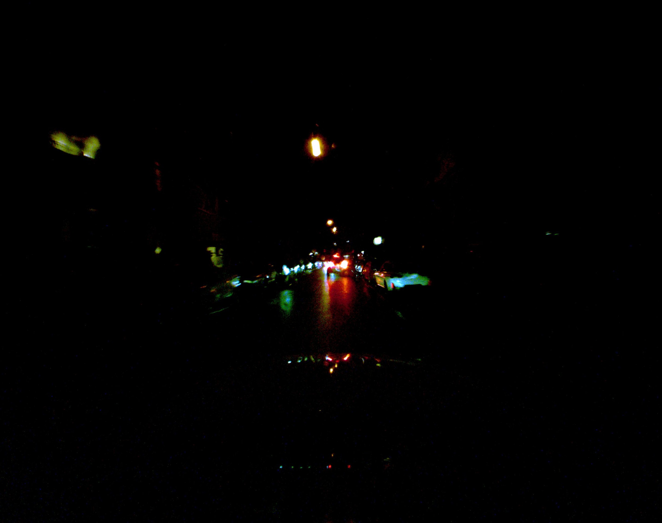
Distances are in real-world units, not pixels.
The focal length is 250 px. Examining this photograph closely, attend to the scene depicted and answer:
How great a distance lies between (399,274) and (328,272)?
1345 centimetres

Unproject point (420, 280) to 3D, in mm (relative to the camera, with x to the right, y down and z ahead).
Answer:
(3421, 807, 10037)

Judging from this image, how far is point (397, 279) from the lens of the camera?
33.1 ft

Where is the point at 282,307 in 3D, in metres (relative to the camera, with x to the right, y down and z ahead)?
(-1.84, 1.62, 8.61)

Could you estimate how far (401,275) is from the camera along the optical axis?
10.1 m

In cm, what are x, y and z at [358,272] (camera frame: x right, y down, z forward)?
(191, 101, 2067)

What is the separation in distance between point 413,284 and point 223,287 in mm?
7479

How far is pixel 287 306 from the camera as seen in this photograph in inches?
353

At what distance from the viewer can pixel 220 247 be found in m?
19.3

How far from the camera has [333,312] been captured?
7456 millimetres

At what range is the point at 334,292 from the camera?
11943mm

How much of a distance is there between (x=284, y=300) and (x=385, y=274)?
14.7ft

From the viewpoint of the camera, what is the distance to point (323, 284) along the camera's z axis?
612 inches

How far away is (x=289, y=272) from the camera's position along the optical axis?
15.7 meters

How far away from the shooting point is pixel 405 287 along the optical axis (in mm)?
10053
